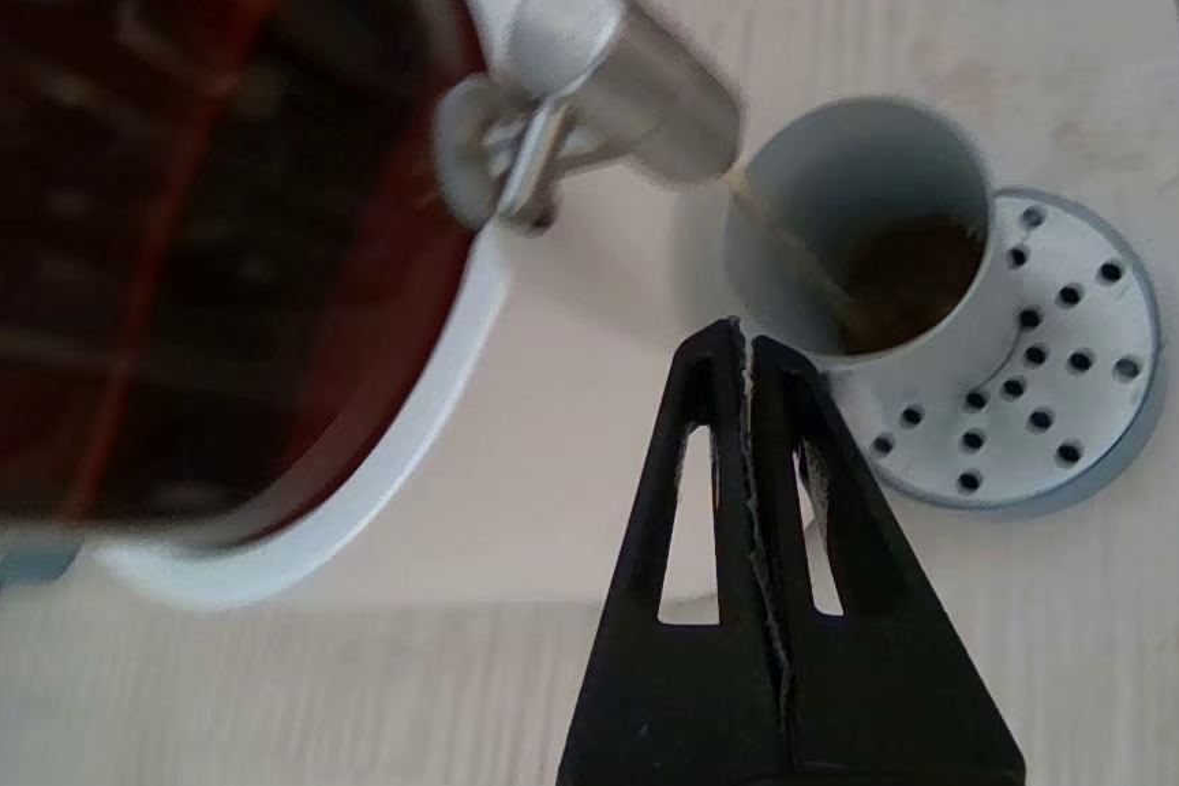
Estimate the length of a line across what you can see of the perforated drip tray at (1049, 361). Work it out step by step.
Actual size ≈ 10.9 cm
Edge pixels: (975, 508), (1115, 232)
Size in the image = √((1115 − 975)² + (508 − 232)²) = 309 px
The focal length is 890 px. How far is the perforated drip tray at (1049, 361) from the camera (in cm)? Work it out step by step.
Distance from the camera = focal length × actual size ÷ size in the image = 890 × 10.9 ÷ 309 = 31.4 cm
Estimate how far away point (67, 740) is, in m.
0.706
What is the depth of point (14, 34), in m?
0.144
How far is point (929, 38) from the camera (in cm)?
42.1
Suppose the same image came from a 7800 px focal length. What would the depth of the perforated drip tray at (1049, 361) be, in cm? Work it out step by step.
Distance from the camera = focal length × actual size ÷ size in the image = 7800 × 10.9 ÷ 309 = 275.1 cm
